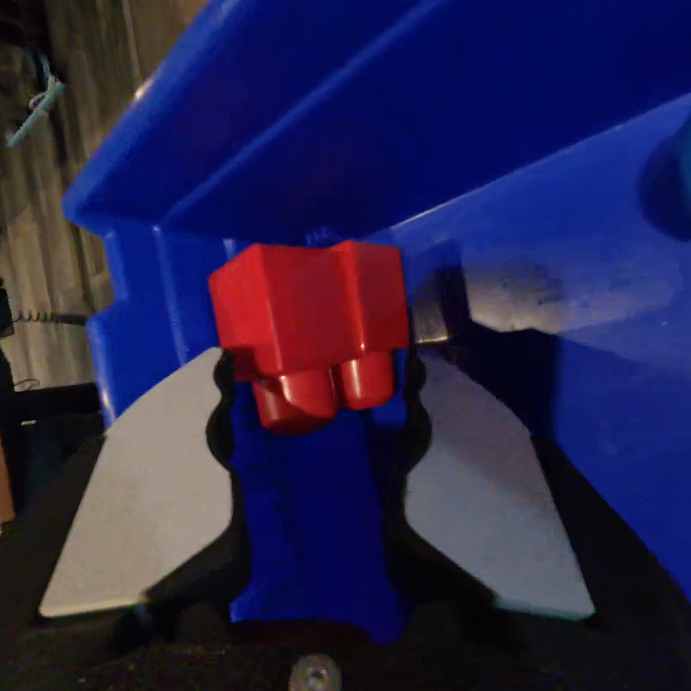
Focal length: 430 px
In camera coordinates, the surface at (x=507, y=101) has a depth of 11 centimetres.
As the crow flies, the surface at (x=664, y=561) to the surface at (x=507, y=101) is 13 centimetres.
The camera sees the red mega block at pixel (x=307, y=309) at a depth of 12 centimetres.
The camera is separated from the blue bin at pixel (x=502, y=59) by 10 centimetres.
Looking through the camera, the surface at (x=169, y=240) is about 14 centimetres away.
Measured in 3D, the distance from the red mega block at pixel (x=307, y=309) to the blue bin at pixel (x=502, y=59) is 7 centimetres.
